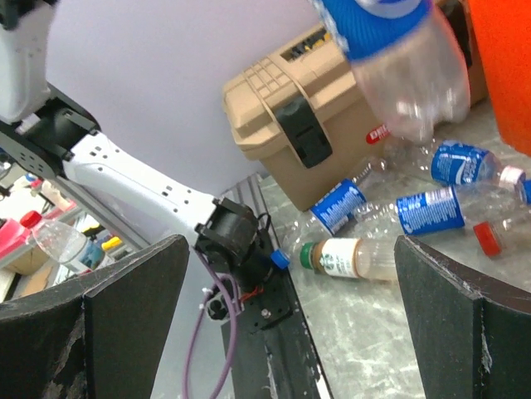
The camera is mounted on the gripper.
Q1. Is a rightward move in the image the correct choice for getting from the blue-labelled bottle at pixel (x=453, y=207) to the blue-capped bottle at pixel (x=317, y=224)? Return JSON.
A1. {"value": "no"}

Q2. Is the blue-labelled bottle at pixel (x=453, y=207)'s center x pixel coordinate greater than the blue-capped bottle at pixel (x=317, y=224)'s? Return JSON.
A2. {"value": "yes"}

